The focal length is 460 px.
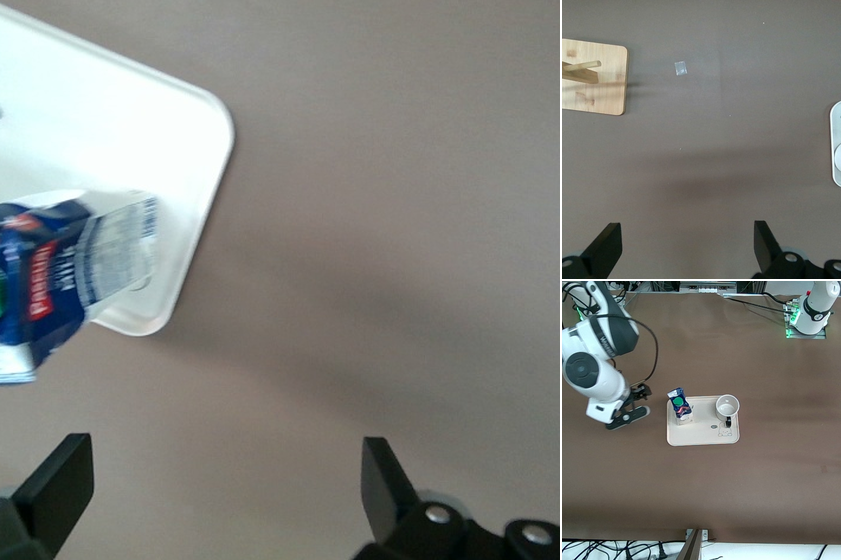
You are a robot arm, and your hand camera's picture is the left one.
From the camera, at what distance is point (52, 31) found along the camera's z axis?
0.348m

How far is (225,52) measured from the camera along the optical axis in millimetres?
349

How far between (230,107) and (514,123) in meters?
0.218

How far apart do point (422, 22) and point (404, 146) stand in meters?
0.088

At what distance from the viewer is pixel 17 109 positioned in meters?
0.366

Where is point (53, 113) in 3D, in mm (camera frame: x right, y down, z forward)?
(-185, -137, 365)

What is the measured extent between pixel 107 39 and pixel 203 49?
76 millimetres

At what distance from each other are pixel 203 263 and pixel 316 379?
0.491 feet

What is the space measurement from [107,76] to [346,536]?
19.40 inches

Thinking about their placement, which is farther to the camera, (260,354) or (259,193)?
(260,354)

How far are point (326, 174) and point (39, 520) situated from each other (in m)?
0.313

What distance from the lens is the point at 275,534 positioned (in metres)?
0.484

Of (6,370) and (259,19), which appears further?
(259,19)

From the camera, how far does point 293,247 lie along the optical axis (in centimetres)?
39.1

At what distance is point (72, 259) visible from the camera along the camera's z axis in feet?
0.883

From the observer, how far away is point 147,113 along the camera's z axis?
14.23 inches

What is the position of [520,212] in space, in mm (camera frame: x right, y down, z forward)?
(192, -54, 372)

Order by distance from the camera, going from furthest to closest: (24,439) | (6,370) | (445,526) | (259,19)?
1. (24,439)
2. (259,19)
3. (6,370)
4. (445,526)

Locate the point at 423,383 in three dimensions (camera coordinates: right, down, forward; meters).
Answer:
(0.130, 0.094, 0.421)

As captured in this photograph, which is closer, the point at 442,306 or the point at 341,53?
the point at 341,53

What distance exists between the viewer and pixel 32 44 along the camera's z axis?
35.1 centimetres

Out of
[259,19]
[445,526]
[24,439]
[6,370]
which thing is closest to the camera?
[445,526]

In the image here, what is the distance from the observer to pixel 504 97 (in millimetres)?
348
